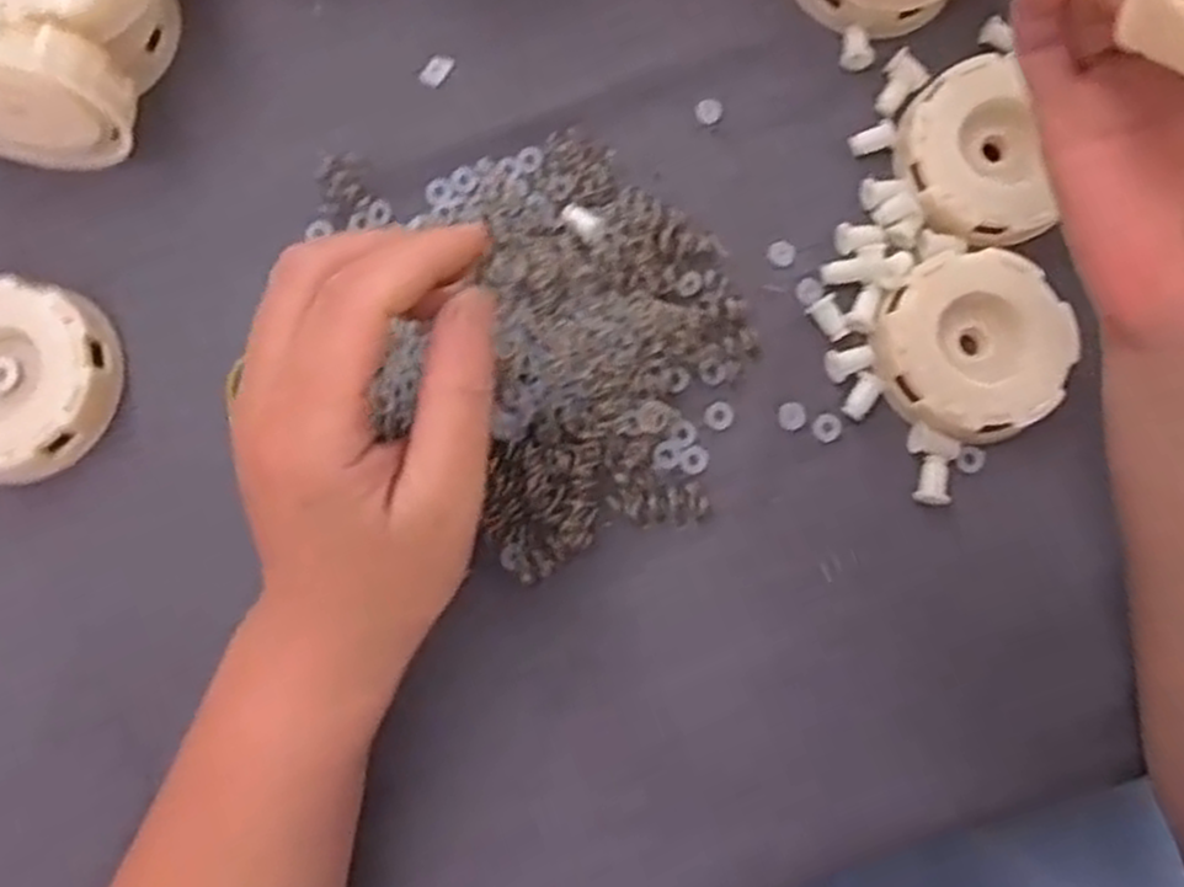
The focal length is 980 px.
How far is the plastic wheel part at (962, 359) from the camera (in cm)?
34.0
